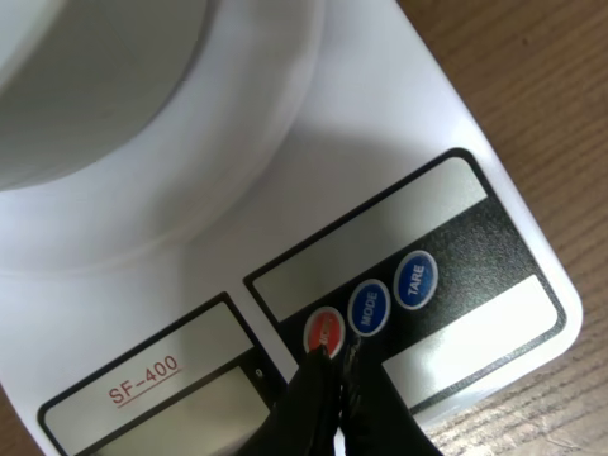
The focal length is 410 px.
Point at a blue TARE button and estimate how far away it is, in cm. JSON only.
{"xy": [417, 272], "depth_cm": 10.7}
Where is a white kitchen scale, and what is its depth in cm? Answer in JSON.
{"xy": [378, 241], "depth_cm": 10.7}
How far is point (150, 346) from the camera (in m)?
0.113
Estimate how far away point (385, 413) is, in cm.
6.6
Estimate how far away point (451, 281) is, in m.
0.107
